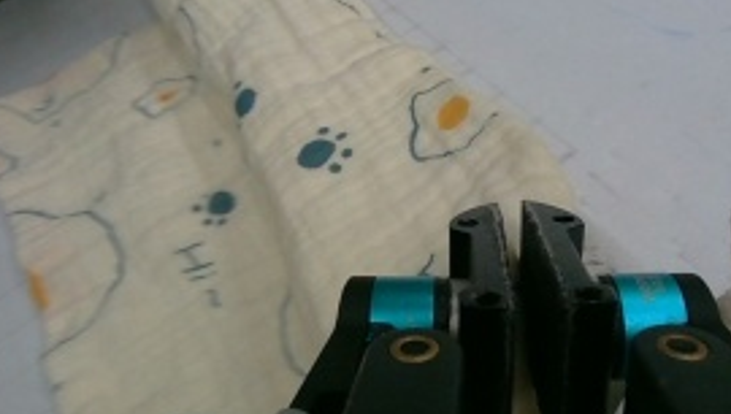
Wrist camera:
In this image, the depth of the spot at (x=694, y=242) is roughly 6.2 inches.
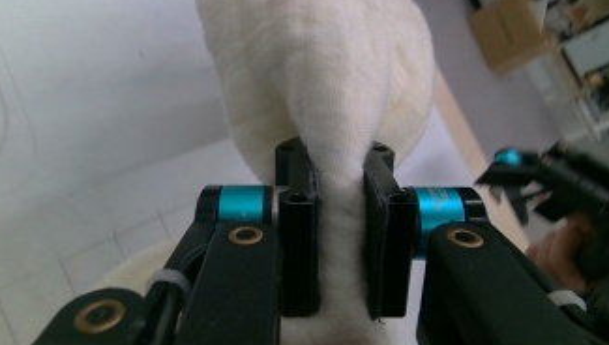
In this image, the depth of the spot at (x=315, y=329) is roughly 3.4 inches.
